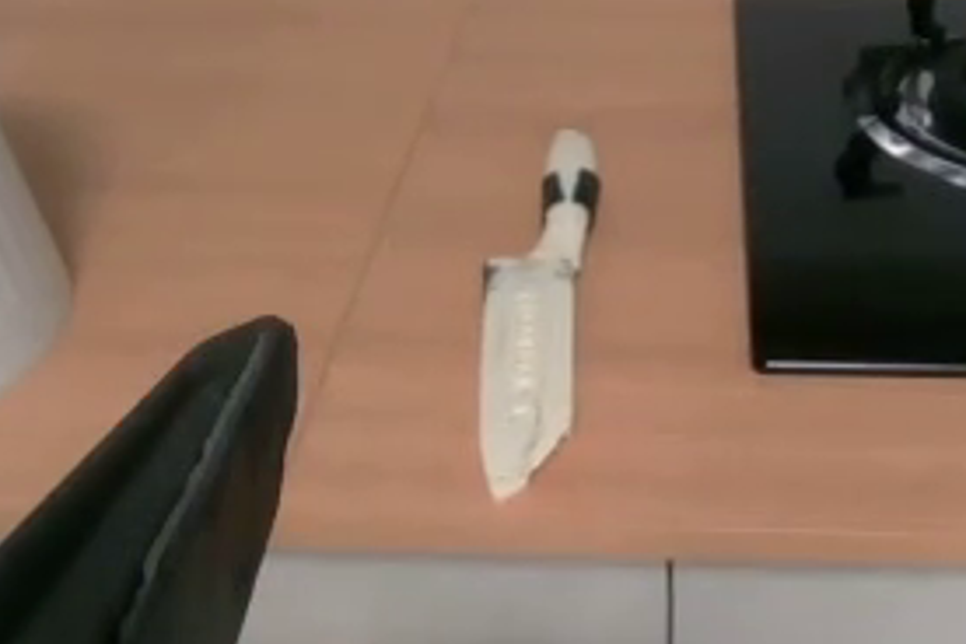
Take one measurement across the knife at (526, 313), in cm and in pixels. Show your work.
Actual span: about 4.1 cm
Edges: (483, 308), (570, 319)
Span in the image = sqrt((570 - 483)^2 + (319 - 308)^2) = 88 px
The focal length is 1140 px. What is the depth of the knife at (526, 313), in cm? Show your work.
Depth = focal length * actual span / span in the image = 1140 * 4.1 / 88 = 53.1 cm
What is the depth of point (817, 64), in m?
0.71
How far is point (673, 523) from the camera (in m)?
0.44
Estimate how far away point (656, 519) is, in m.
0.44
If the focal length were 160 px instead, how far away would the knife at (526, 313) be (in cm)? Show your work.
Depth = focal length * actual span / span in the image = 160 * 4.1 / 88 = 7.5 cm
